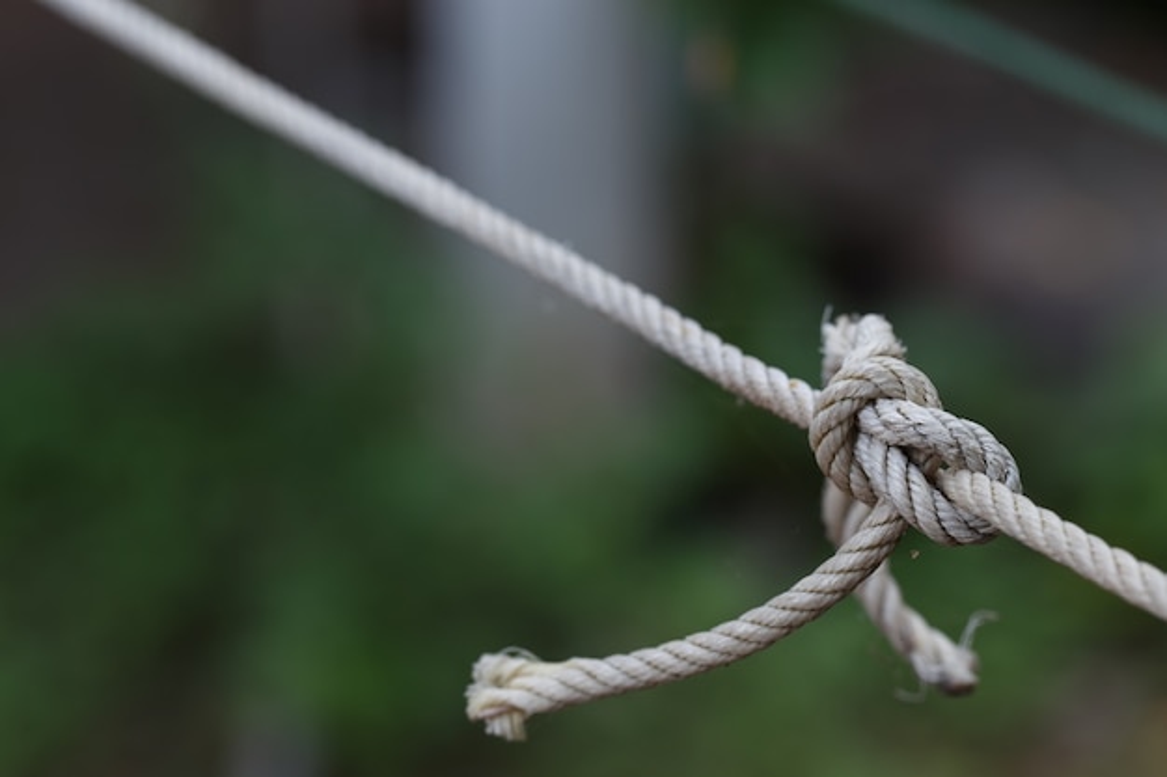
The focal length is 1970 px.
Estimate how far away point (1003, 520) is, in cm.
31.2
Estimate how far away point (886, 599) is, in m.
0.410
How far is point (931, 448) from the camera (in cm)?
31.8
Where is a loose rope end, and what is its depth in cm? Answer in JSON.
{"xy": [496, 694], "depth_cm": 34.0}
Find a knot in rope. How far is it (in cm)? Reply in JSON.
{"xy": [897, 435], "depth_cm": 32.0}
